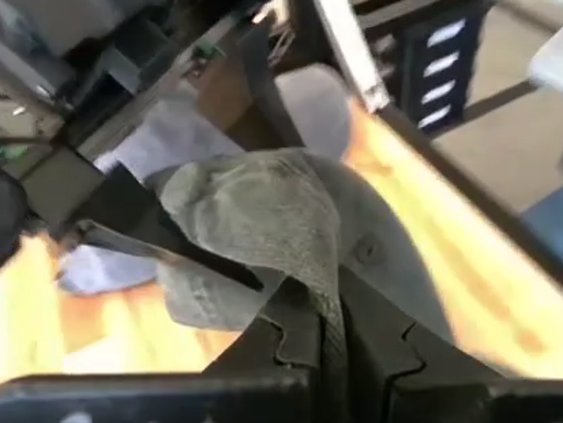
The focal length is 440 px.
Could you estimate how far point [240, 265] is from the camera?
6.6 in
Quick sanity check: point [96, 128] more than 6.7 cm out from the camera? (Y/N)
Y
